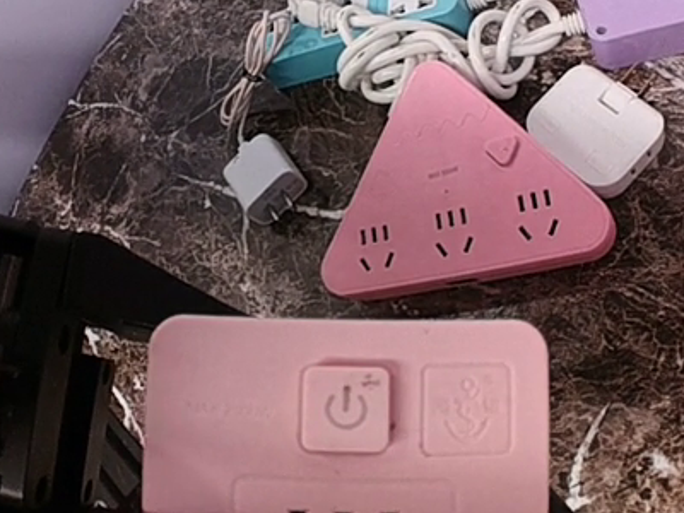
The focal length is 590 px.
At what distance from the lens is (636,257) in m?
0.260

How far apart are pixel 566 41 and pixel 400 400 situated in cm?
30.0

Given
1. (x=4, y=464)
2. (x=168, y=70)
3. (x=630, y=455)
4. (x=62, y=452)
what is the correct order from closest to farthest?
1. (x=4, y=464)
2. (x=62, y=452)
3. (x=630, y=455)
4. (x=168, y=70)

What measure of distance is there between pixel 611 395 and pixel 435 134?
6.07 inches

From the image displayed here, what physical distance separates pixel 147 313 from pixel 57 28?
587 millimetres

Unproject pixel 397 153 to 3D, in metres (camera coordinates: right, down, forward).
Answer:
(0.029, -0.053, 0.298)

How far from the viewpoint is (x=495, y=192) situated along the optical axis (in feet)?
0.886

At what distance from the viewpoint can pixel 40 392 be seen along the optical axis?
125 mm

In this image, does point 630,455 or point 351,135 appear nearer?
point 630,455

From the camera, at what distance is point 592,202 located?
0.811 ft

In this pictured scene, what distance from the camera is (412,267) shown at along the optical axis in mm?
286

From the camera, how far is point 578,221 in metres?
0.250

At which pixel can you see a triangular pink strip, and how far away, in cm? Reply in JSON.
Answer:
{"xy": [471, 207], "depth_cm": 27.6}

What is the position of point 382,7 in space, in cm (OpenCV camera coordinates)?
(2.6, -15.9, 35.2)

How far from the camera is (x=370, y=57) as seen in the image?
0.322m

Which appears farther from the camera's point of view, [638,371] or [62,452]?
[638,371]

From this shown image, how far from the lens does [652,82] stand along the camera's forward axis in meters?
0.277

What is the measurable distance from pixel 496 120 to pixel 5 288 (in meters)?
0.226
